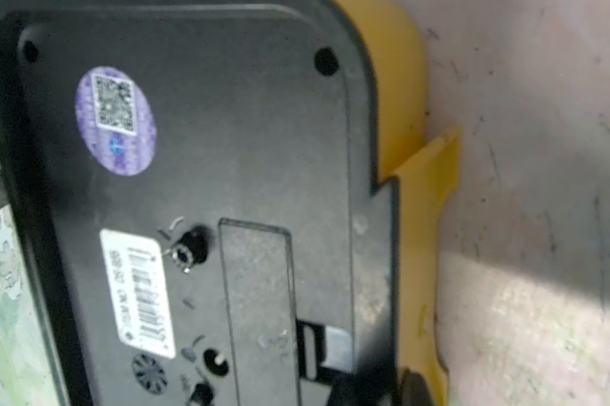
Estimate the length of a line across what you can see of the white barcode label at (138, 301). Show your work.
Actual span ≈ 3.5 cm
Endpoints: (129, 234), (146, 351)
Span in pixels = sqrt((146 - 129)^2 + (351 - 234)^2) = 118 px
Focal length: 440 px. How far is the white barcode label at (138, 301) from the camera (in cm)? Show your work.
Depth = focal length * actual span / span in pixels = 440 * 3.5 / 118 = 13.1 cm
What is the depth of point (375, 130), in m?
0.080
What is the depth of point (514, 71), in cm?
10.0
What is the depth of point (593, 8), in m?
0.089
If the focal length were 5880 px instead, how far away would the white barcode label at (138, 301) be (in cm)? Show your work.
Depth = focal length * actual span / span in pixels = 5880 * 3.5 / 118 = 174.4 cm
